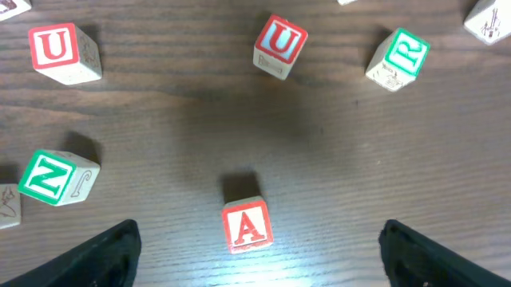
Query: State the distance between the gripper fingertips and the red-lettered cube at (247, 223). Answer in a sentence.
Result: From the end effector fingertips to the red-lettered cube at (247, 223) it is 77 millimeters.
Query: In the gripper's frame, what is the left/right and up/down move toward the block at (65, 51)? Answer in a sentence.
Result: The sideways and vertical offset from the gripper's axis to the block at (65, 51) is 130 millimeters to the left and 52 millimeters up.
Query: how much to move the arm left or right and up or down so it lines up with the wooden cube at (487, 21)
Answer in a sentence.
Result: The gripper is lined up with the wooden cube at (487, 21) once it moves 189 millimeters to the right and 70 millimeters up.
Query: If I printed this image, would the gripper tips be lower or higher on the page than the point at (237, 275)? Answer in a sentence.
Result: In the image, the gripper tips appear higher than the point at (237, 275).
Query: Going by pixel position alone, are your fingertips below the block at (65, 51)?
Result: Yes.
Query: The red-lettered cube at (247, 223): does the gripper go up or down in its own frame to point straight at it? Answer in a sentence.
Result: In the end effector's frame, pointing straight at the red-lettered cube at (247, 223) requires the gripper to move down.
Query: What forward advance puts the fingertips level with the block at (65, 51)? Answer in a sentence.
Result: Projected onto the approach axis, the distance from the fingertips to the block at (65, 51) comes to 114 millimeters.
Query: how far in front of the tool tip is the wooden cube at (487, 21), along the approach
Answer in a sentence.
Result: Counting only the direction the gripper points, the wooden cube at (487, 21) is ahead of the jaw tips by 163 millimeters.
